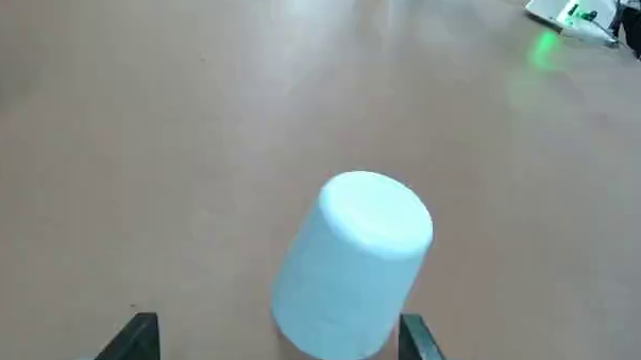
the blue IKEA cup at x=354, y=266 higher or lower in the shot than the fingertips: higher
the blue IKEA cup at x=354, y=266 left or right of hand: right
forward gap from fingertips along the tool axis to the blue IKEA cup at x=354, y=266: 3.5 centimeters
